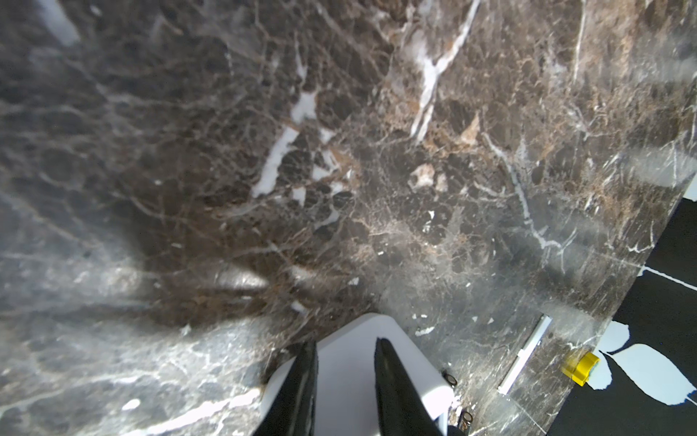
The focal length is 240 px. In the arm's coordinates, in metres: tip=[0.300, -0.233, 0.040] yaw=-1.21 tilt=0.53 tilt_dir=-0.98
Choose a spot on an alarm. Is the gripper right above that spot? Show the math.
Alarm: at (346, 377)
Spot straight below the gripper: (316, 310)
Error right in the picture ≈ 0.000 m
Error up in the picture ≈ -0.011 m
Picture right, in the arm's axes = (cos(yaw), sin(yaw)) = (cos(-1.21), sin(-1.21)) = (0.353, -0.936)
Picture up, in the arm's axes = (-sin(yaw), cos(yaw)) = (0.936, 0.353)
Move = error right × picture right + error up × picture up = 0.000 × (0.353, -0.936) + (-0.011) × (0.936, 0.353) = (-0.010, -0.004) m
New position = tip + move = (0.300, -0.233) + (-0.010, -0.004) = (0.290, -0.237) m
Distance to move = √((-0.010)² + (-0.004)²) = 0.011 m
Lined up (within 0.02 m)? 0.011 < 0.02, so yes
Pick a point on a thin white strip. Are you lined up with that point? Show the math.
Thin white strip: at (524, 354)
Spot straight below the gripper: (316, 310)
Error right in the picture ≈ 0.241 m
Error up in the picture ≈ -0.153 m
Picture right, in the arm's axes = (cos(yaw), sin(yaw)) = (cos(-1.21), sin(-1.21)) = (0.353, -0.936)
Picture up, in the arm's axes = (-sin(yaw), cos(yaw)) = (0.936, 0.353)
Move = error right × picture right + error up × picture up = 0.241 × (0.353, -0.936) + (-0.153) × (0.936, 0.353) = (-0.058, -0.280) m
New position = tip + move = (0.300, -0.233) + (-0.058, -0.280) = (0.242, -0.513) m
Distance to move = √((-0.058)² + (-0.280)²) = 0.286 m
Lined up (within 0.02 m)? 0.286 ≥ 0.02, so no
